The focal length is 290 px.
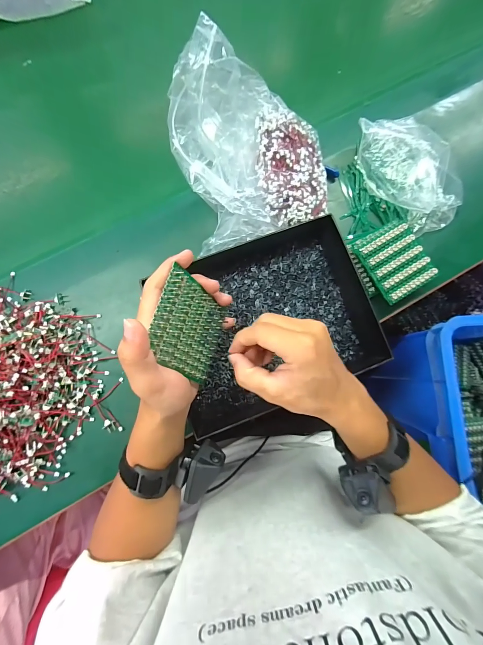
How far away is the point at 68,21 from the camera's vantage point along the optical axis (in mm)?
456

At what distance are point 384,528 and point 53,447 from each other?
38.8 centimetres

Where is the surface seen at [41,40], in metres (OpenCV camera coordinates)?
(-0.309, -0.436, 0.448)

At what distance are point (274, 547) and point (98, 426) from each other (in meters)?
0.248

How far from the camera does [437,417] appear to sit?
1.563ft

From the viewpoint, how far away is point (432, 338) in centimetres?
48.9

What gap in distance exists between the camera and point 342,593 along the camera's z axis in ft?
0.690

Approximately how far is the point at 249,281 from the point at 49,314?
0.262m

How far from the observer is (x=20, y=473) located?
34.6cm

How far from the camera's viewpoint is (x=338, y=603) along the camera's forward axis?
20.5 cm

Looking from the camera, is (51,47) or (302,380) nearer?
(302,380)

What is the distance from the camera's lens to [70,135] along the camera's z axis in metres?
0.529

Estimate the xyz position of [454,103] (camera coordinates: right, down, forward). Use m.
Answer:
(0.340, -0.349, 0.461)

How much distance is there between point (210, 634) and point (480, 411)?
0.639m

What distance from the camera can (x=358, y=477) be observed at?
0.839 ft

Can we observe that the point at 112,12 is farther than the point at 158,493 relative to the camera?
Yes

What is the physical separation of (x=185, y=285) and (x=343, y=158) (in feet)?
1.170

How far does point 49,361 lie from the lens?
0.355 meters

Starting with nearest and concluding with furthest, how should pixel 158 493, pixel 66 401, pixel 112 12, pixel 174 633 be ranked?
pixel 174 633 < pixel 158 493 < pixel 66 401 < pixel 112 12

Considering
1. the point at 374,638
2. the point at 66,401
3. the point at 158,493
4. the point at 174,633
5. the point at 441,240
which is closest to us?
the point at 374,638

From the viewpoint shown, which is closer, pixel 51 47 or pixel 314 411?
pixel 314 411

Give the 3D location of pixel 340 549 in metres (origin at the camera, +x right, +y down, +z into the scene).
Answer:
(0.084, 0.192, 0.246)

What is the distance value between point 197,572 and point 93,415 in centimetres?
21.4
